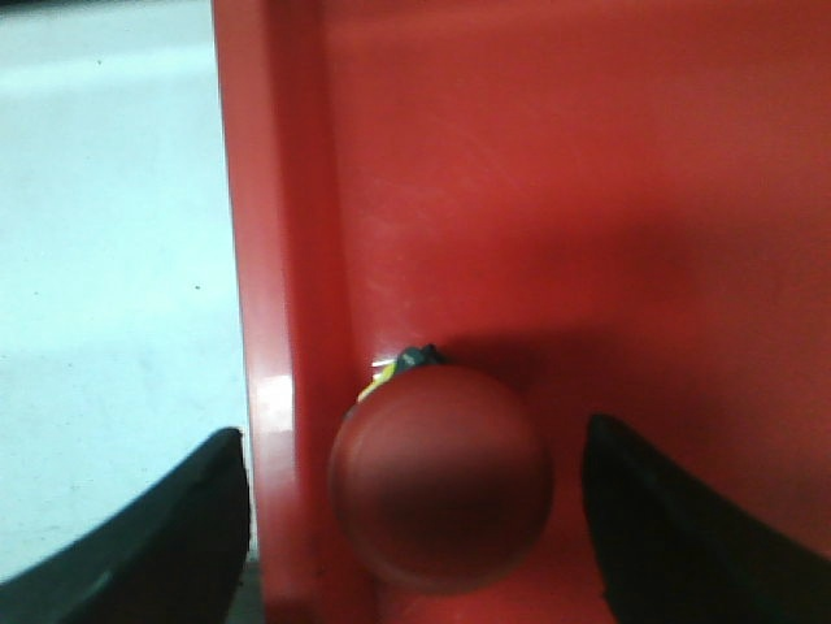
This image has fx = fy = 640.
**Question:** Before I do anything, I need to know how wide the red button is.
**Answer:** The real width of the red button is roughly 3.7 cm.

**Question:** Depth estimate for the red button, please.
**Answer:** The distance between the lens and the red button is 10.9 cm.

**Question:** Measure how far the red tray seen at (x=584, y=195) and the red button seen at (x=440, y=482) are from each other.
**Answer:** The distance from the red tray to the red button is 10.6 cm.

